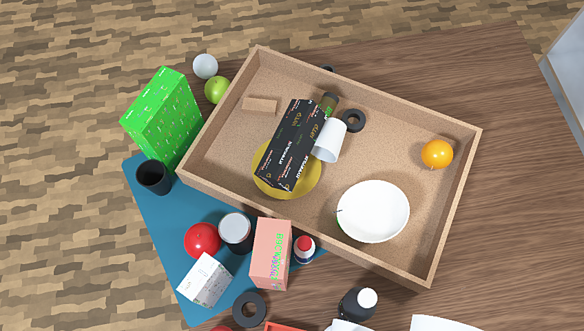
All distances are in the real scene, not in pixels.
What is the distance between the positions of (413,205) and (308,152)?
11.04 inches

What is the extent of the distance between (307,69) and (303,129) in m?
0.227

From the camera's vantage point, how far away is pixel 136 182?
1.006 m

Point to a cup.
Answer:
(330,141)

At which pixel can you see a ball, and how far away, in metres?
(205, 66), 1.072 metres

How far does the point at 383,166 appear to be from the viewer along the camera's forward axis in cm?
100.8

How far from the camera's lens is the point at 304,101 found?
92.2 centimetres

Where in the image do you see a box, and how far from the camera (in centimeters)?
(291, 145), 88.2 centimeters

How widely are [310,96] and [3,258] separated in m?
1.538

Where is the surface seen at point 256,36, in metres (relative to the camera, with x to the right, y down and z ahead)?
(-0.190, -0.687, 2.203)

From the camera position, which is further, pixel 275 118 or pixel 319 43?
pixel 319 43

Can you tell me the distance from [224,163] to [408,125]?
0.478 m

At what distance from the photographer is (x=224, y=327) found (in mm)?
829

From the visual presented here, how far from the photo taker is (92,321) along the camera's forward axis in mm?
1632

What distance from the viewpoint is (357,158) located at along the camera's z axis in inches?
40.06

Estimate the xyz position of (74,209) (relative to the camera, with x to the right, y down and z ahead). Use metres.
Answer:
(-0.966, 0.197, 1.824)

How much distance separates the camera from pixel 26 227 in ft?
5.891

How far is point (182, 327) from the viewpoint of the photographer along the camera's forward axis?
63.71 inches

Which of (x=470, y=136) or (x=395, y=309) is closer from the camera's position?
(x=395, y=309)

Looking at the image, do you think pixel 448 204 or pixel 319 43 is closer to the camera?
pixel 448 204
